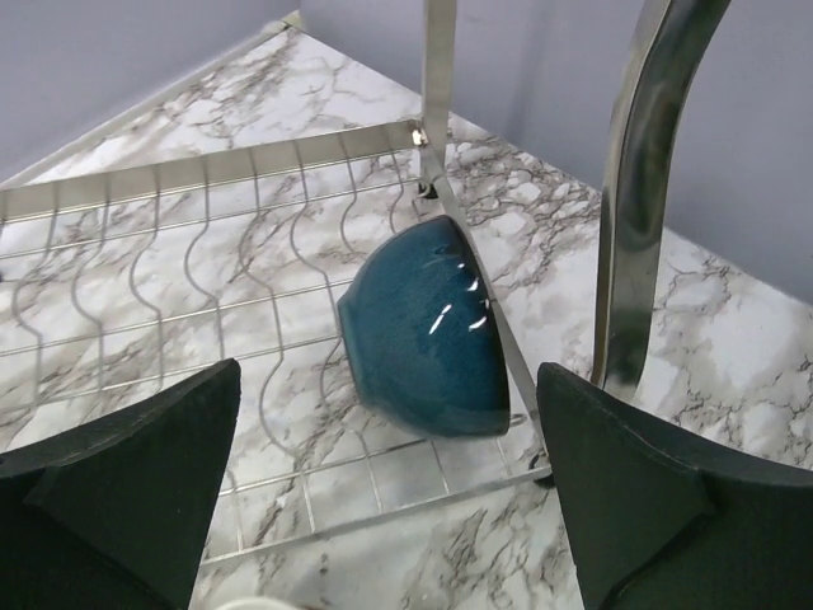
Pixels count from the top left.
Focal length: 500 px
To center on the rack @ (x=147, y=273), the arm must translate left.
Measured from the fingertips, the dark blue bowl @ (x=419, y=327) is 73 millimeters away.
